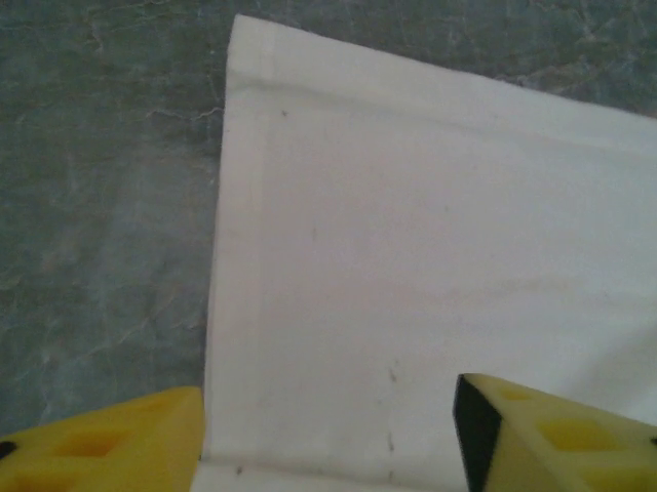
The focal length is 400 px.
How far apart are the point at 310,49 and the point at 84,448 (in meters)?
0.187

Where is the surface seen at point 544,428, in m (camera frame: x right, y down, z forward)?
(0.037, 0.030, 0.066)

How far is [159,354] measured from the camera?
0.179 metres

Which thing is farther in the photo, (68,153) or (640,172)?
(640,172)

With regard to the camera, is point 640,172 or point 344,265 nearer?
point 344,265

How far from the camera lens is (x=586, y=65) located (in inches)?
8.63

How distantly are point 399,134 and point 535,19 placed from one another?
10.3cm

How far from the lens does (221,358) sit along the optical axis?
183 mm

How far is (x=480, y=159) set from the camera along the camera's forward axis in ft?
0.678

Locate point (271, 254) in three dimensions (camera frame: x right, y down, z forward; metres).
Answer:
(-0.024, 0.004, 0.189)

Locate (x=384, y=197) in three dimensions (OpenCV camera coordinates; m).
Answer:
(0.030, -0.024, 0.198)

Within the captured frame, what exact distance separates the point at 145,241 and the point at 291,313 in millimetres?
74

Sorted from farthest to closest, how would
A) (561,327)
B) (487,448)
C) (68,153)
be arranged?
(561,327) → (68,153) → (487,448)

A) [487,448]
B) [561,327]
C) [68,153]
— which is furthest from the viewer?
[561,327]

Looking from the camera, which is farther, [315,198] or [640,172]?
[640,172]

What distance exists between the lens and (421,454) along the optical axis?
0.633ft

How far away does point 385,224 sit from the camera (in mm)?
197

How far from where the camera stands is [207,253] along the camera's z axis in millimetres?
185

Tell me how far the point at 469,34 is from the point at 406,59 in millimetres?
39

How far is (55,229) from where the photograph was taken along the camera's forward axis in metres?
0.176

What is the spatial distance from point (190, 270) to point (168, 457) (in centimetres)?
11.7

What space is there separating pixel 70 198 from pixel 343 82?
0.451 ft

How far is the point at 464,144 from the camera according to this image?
0.206 metres
